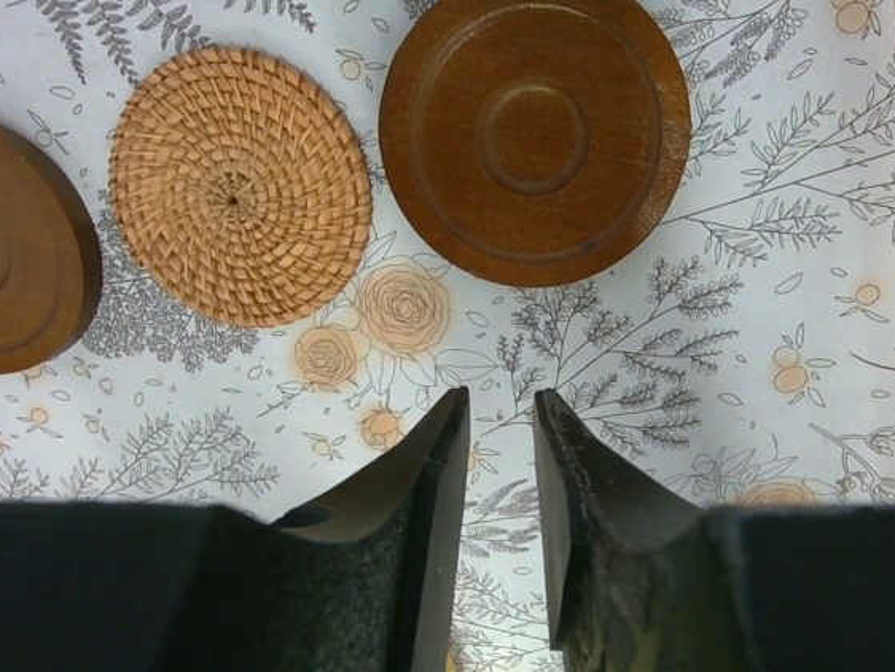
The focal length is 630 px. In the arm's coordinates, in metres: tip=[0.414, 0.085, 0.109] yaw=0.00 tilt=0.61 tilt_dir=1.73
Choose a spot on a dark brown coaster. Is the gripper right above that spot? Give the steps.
Dark brown coaster: pixel (535, 118)
Going straight down, the gripper lands at: (532, 303)
Error right in the image: about 0.001 m
Error up in the image: about 0.069 m
Image right, in the arm's axes = (cos(yaw), sin(yaw)) = (cos(0.00), sin(0.00)) = (1.000, 0.000)
Image up, in the arm's axes = (-sin(yaw), cos(yaw)) = (0.000, 1.000)
Move = error right * image right + error up * image up = 0.001 * (1.000, 0.000) + 0.069 * (0.000, 1.000) = (0.001, 0.069) m
Goal = tip + move = (0.414, 0.085) + (0.001, 0.069) = (0.415, 0.154) m
Length of the move = sqrt(0.001^2 + 0.069^2) = 0.069 m
Lined up (within 0.02 m)? 0.069 >= 0.02, so no
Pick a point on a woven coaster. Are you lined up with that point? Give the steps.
Woven coaster: pixel (241, 190)
Going straight down, the gripper lands at: (532, 303)
Error right in the image: about -0.112 m
Error up in the image: about 0.044 m
Image right, in the arm's axes = (cos(yaw), sin(yaw)) = (cos(0.00), sin(0.00)) = (1.000, 0.000)
Image up, in the arm's axes = (-sin(yaw), cos(yaw)) = (0.000, 1.000)
Move = error right * image right + error up * image up = -0.112 * (1.000, 0.000) + 0.044 * (0.000, 1.000) = (-0.112, 0.044) m
Goal = tip + move = (0.414, 0.085) + (-0.112, 0.044) = (0.302, 0.129) m
Length of the move = sqrt((-0.112)^2 + 0.044^2) = 0.120 m
Lined up (within 0.02 m)? 0.120 >= 0.02, so no
